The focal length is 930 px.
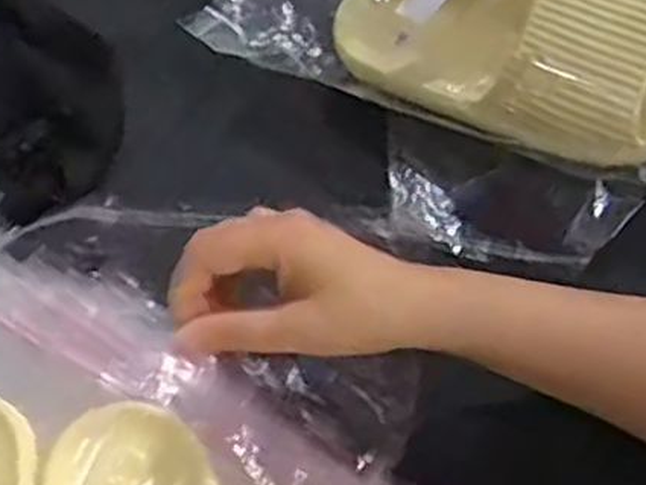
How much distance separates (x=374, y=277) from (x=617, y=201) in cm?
19.2

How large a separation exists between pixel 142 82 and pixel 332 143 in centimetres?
13.0

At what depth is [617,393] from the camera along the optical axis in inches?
17.28

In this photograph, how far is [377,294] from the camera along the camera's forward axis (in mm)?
418

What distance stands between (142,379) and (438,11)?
0.28m

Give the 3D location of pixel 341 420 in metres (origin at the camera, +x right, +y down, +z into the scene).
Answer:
(0.009, 0.090, 0.472)

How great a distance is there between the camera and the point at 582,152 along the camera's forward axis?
52.3 centimetres

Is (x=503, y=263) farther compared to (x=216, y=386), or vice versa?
(x=503, y=263)

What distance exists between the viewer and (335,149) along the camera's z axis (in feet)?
1.91

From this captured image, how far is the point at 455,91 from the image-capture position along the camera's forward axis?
53.9 cm

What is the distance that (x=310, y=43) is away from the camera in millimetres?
638

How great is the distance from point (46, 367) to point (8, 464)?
0.194ft

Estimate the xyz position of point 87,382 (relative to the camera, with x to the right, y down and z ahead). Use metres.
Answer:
(-0.123, 0.073, 0.493)

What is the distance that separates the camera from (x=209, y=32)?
62.5cm

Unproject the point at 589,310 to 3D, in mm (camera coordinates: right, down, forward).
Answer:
(126, 32, 438)

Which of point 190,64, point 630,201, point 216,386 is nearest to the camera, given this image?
point 216,386

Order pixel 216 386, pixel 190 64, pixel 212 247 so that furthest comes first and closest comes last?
pixel 190 64 > pixel 216 386 > pixel 212 247

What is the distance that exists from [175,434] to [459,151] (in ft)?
0.76

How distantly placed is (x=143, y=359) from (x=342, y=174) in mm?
174

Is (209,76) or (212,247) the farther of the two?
(209,76)

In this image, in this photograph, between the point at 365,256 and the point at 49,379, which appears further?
the point at 49,379

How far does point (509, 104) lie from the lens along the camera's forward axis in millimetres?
516

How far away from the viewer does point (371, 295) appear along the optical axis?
0.42 m
